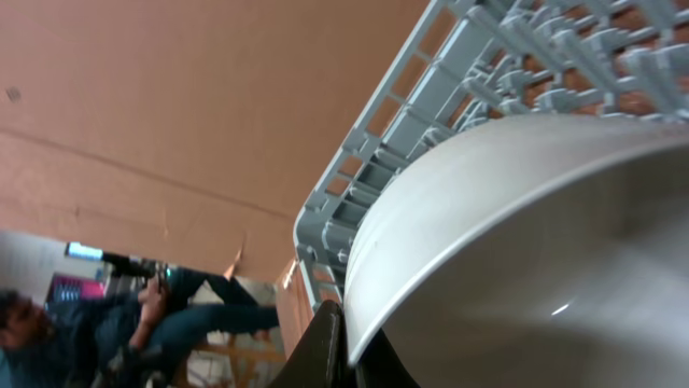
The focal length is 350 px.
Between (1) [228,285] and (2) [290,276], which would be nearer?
(2) [290,276]

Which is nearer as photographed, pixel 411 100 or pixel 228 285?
pixel 411 100

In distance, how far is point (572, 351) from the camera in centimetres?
13.0

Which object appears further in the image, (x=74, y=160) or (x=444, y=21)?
(x=74, y=160)

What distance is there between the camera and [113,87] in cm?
41.2

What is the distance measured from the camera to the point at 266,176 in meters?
0.54

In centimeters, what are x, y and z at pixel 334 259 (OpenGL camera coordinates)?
(-1.5, -8.2, -44.9)

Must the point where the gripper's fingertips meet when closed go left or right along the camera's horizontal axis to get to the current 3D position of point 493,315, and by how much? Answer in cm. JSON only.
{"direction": "right", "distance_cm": 5.9}

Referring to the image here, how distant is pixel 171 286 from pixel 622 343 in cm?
195.4

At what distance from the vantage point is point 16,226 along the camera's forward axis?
46.0cm

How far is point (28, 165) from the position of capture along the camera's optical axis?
0.43 meters

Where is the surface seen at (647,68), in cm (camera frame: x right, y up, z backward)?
(16.9, 7.1, -19.4)

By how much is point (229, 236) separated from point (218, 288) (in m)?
1.46

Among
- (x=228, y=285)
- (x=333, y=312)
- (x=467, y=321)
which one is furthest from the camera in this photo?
(x=228, y=285)

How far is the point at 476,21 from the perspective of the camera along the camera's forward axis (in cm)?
35.5

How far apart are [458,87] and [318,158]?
241 millimetres

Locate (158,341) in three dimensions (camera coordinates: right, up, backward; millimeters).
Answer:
(-798, -624, -1481)

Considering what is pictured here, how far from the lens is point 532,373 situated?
13.0cm

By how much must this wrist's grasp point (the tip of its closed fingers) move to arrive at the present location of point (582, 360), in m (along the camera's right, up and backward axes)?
(0.088, -0.027, -0.032)

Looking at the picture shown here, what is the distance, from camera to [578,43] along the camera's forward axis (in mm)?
234

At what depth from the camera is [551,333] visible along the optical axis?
0.13 metres

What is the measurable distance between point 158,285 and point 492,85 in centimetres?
183.3

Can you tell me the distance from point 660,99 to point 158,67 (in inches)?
18.77

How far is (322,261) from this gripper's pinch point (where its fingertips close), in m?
0.34

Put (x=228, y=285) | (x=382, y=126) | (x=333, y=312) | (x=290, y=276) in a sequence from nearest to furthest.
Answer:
(x=333, y=312)
(x=382, y=126)
(x=290, y=276)
(x=228, y=285)

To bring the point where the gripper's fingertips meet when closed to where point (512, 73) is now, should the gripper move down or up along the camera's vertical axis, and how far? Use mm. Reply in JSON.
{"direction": "up", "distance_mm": 148}

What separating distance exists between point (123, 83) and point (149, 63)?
0.131 ft
